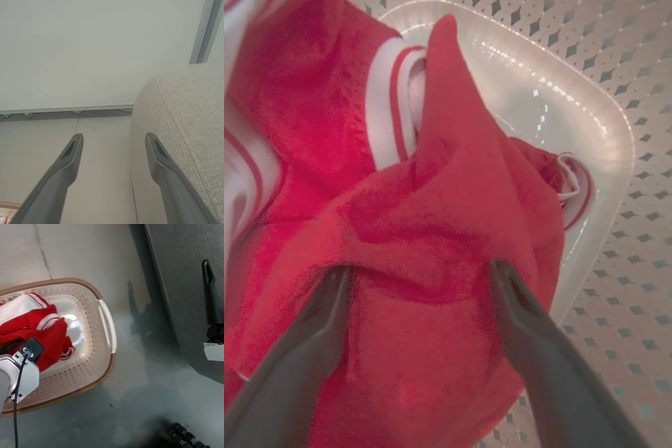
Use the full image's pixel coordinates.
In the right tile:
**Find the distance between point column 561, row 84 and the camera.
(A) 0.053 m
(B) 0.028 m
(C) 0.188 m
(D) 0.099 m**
(C)

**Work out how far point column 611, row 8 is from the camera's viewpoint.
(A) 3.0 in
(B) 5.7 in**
(B)

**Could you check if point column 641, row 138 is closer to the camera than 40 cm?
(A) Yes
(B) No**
(A)

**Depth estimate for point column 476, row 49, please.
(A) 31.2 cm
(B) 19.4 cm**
(B)

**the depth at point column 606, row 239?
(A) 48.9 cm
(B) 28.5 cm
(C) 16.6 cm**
(C)

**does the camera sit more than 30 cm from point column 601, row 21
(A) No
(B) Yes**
(A)

